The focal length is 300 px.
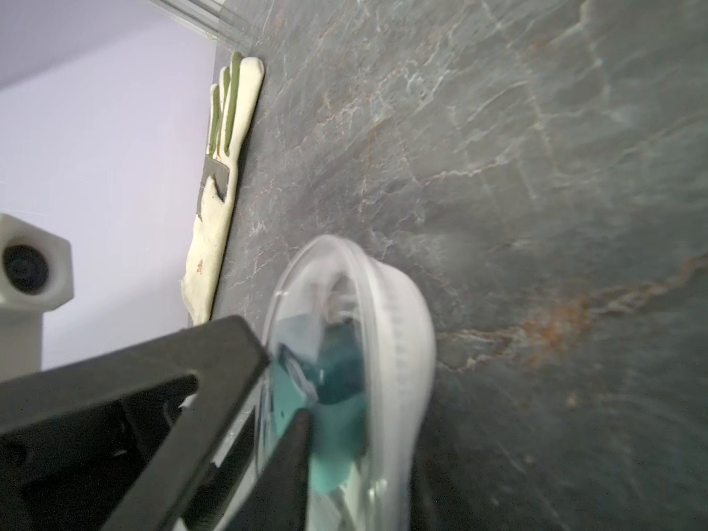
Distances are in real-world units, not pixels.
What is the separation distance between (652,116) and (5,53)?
22.42 inches

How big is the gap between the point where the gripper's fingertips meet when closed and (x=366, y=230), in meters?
0.07

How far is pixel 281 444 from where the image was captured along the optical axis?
0.08 m

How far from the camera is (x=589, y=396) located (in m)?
0.07

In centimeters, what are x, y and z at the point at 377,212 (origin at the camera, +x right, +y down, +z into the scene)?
(1.0, -2.2, 12.9)

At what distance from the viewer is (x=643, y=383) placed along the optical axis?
6.3 centimetres

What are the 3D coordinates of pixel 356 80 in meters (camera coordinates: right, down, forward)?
(0.001, -0.087, 0.148)

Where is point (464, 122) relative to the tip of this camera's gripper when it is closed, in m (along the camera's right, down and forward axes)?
(0.038, -0.093, 0.003)

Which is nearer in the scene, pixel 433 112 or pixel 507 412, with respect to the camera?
pixel 507 412

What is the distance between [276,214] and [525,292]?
16.6cm

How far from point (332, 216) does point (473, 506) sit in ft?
0.40

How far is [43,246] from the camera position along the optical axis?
110 millimetres

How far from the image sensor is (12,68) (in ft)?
1.09

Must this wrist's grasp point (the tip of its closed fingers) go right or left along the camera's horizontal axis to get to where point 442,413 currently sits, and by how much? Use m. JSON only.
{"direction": "right", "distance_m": 0.029}

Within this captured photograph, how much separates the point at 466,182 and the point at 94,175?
0.47 meters

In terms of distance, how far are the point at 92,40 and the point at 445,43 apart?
1.637 feet

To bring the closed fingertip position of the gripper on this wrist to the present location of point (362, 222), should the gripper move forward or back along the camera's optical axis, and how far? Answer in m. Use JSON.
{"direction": "forward", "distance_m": 0.039}

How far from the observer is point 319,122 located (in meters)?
0.17

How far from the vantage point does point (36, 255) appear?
0.11 metres

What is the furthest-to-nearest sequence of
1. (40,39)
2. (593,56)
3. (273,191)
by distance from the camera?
(40,39)
(273,191)
(593,56)

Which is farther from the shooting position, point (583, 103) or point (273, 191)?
point (273, 191)

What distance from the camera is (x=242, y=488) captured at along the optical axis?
0.16 m

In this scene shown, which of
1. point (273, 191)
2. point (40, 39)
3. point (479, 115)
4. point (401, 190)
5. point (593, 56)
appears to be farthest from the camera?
point (40, 39)

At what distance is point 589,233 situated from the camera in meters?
0.07

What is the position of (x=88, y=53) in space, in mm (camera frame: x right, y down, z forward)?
(-342, -255, 372)

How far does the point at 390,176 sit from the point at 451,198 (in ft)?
0.11

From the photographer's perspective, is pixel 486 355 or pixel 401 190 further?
pixel 401 190
